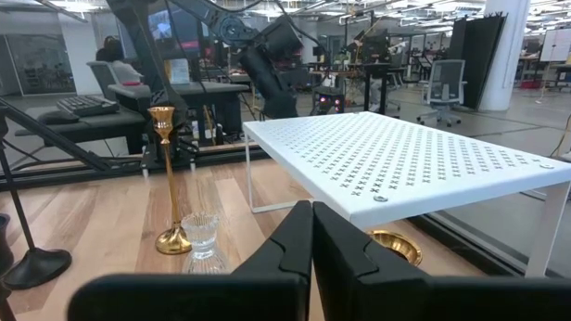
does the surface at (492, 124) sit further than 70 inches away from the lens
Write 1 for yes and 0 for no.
1
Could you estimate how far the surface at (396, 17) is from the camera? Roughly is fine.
Looks like 4.52 metres.
